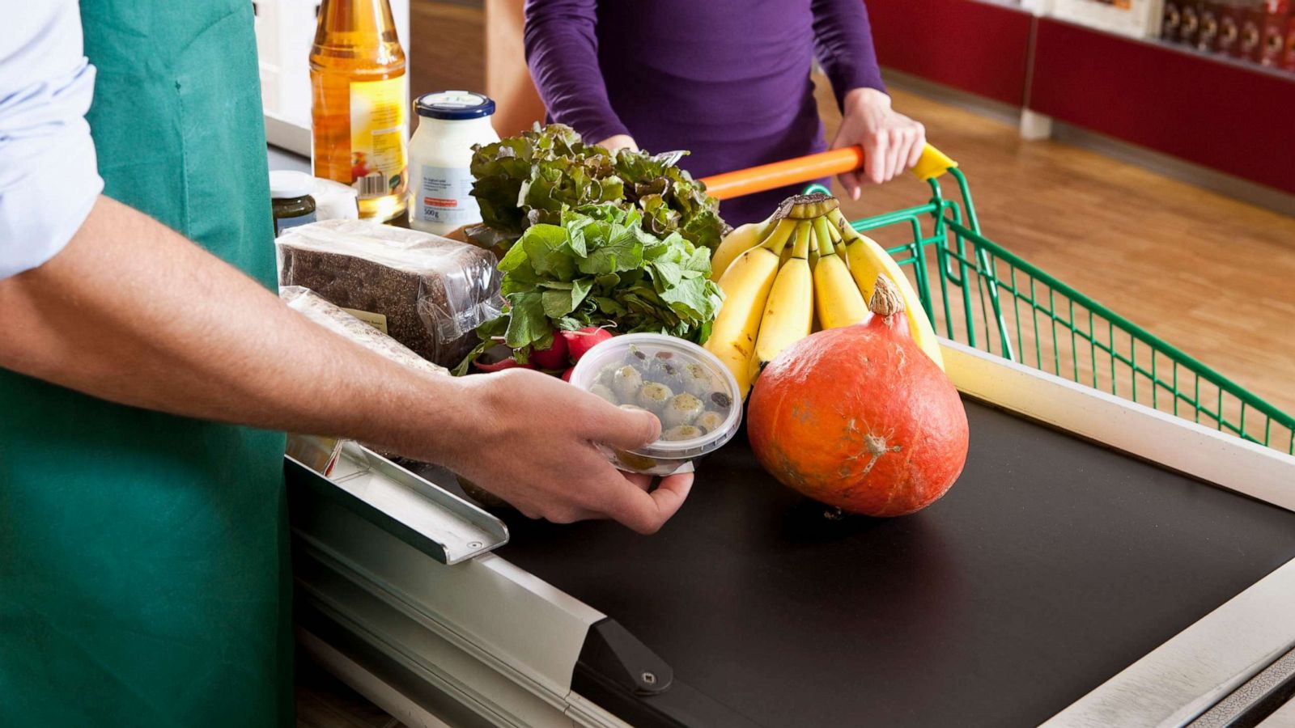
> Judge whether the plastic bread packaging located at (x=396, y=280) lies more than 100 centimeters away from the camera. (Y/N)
Y
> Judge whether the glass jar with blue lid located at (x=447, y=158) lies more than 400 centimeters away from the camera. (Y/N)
N
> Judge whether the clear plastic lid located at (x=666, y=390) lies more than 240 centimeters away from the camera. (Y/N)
N
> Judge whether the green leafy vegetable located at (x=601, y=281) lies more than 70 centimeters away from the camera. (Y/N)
Y
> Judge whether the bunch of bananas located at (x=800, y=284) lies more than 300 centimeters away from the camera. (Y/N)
N
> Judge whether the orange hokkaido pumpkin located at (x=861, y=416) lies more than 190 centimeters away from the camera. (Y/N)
N
